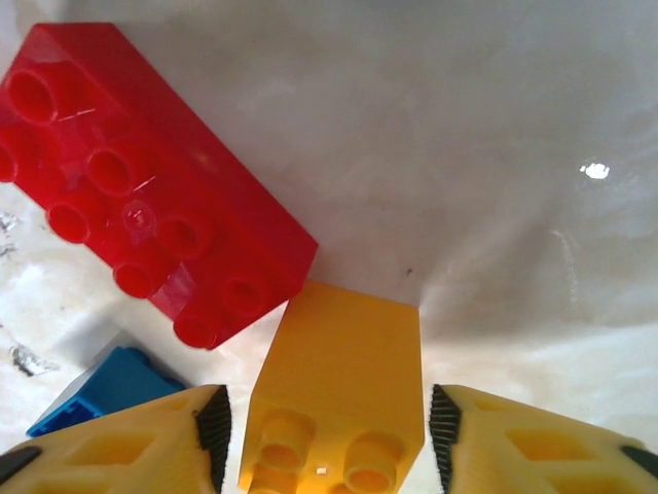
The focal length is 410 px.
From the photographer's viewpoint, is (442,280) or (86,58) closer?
(86,58)

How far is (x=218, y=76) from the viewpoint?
81 mm

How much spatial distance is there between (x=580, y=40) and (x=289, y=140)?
0.056 metres

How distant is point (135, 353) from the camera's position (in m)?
0.123

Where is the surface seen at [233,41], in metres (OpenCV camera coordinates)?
(-0.018, -0.040, 0.078)

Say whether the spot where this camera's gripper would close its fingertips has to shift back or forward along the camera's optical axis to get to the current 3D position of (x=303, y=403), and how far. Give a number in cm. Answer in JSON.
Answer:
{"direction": "back", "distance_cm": 2.1}

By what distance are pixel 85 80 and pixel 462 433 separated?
90mm

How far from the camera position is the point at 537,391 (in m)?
0.109

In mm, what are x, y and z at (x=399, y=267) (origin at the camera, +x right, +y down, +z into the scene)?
(17, 4, 97)

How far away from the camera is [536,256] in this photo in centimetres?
8.9

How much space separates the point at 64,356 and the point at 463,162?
5.45 inches

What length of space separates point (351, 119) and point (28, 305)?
0.116 meters

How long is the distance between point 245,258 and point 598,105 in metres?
0.071

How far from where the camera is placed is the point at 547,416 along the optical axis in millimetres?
72

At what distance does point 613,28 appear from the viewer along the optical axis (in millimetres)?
67

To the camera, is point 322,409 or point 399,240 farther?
point 399,240

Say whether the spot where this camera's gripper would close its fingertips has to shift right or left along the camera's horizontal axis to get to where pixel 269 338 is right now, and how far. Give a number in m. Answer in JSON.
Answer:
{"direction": "left", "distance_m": 0.017}

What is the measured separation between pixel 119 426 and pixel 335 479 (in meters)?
0.040

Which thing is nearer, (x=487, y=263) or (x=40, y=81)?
(x=40, y=81)

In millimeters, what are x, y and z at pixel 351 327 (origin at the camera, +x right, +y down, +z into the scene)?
(5, 17, 90)

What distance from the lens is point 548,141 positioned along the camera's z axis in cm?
7.7

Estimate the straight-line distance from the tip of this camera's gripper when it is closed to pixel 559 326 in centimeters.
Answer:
5.8

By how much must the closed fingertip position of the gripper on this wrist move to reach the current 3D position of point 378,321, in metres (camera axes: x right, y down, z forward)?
(0.011, -0.019, 0.001)

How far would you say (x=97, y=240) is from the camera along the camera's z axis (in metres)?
0.082

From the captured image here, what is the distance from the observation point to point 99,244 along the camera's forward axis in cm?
8.2
